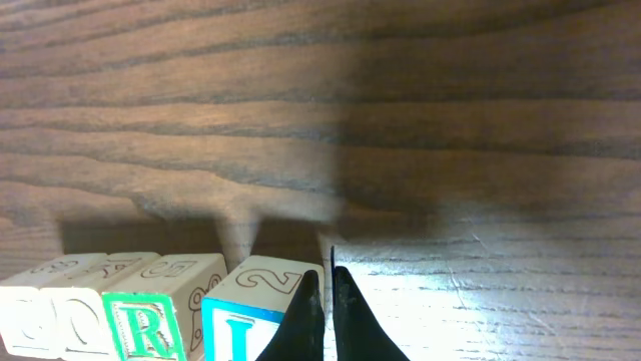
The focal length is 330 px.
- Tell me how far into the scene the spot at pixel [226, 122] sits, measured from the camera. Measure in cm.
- The depth is 11.6 cm.
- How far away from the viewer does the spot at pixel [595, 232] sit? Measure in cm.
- Looks like 9.0 cm.
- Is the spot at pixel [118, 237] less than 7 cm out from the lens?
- nope
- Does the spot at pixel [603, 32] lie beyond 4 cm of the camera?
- yep
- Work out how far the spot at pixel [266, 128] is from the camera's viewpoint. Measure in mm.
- Close to 112 mm.
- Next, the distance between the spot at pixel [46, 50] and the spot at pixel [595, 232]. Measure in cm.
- I get 20.6 cm.
